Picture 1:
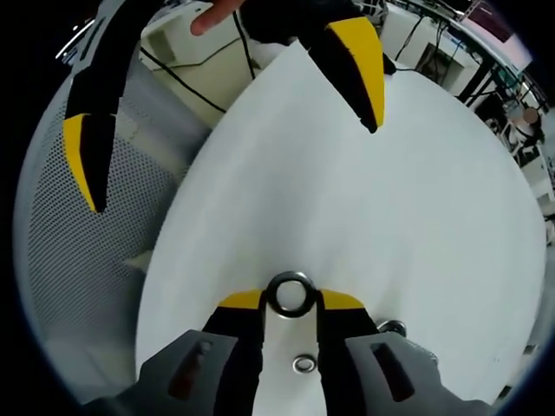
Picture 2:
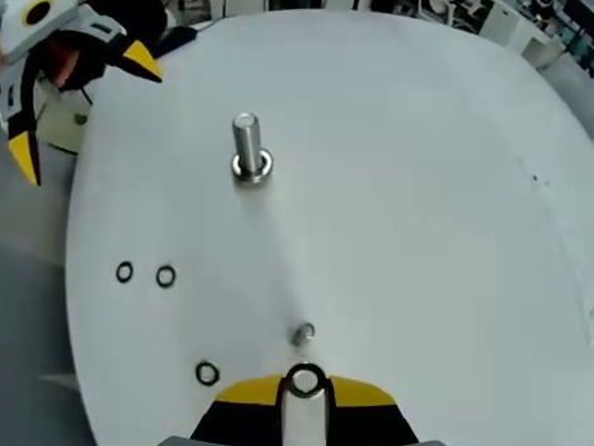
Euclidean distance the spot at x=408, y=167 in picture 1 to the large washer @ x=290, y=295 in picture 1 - 6 inches
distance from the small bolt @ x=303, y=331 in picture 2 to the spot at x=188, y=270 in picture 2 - 4 inches
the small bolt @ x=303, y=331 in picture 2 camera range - 7 inches
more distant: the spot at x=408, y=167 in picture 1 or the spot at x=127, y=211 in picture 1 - the spot at x=408, y=167 in picture 1
